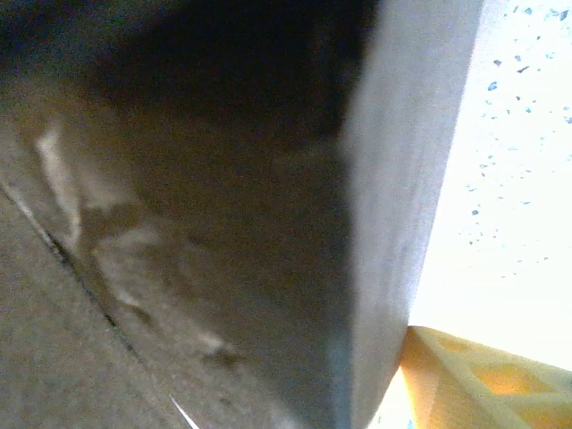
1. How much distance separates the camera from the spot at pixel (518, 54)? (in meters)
0.141 meters
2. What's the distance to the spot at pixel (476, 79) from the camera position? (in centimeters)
15.3 centimeters
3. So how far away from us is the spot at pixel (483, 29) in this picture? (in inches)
5.5 inches
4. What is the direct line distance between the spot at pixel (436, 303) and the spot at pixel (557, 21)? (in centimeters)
18.4 centimeters
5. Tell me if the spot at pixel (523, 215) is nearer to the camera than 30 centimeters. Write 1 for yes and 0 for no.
1
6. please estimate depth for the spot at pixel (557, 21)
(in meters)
0.130 meters
